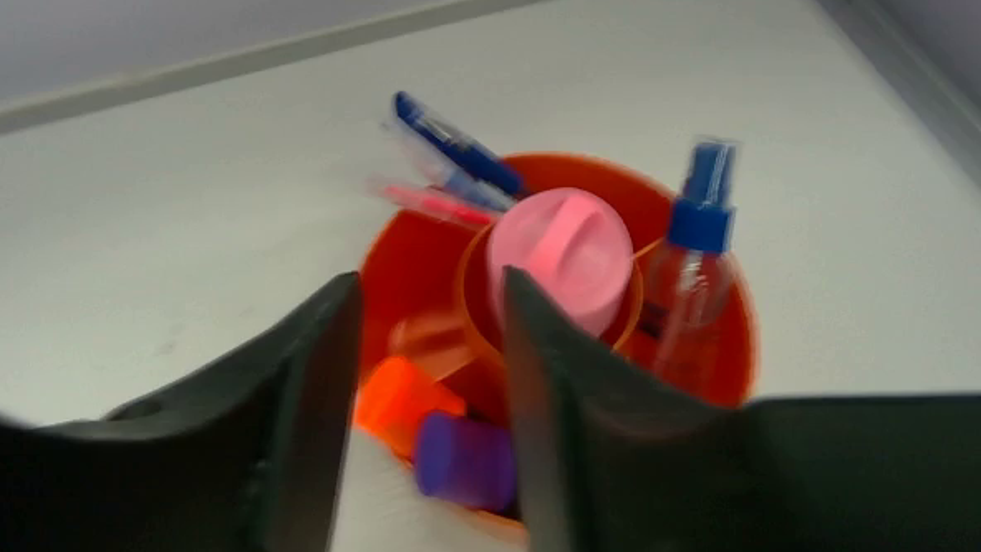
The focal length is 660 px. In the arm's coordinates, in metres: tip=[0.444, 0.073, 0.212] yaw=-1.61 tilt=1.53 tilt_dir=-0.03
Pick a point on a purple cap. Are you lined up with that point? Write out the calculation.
Purple cap: at (463, 458)
Going straight down, the gripper lands at: (463, 414)
Offset right in the image ≈ 0.000 m
Offset up in the image ≈ -0.016 m
Image right, in the arm's axes = (cos(yaw), sin(yaw)) = (cos(-1.61), sin(-1.61)) = (-0.039, -0.999)
Image up, in the arm's axes = (-sin(yaw), cos(yaw)) = (0.999, -0.039)
Move = offset right × image right + offset up × image up = 0.000 × (-0.039, -0.999) + (-0.016) × (0.999, -0.039) = (-0.016, 0.001) m
New position = tip + move = (0.444, 0.073) + (-0.016, 0.001) = (0.428, 0.074) m
Length of the move = √((-0.016)² + 0.001²) = 0.016 m
Lined up (within 0.02 m)? 0.016 < 0.02, so yes
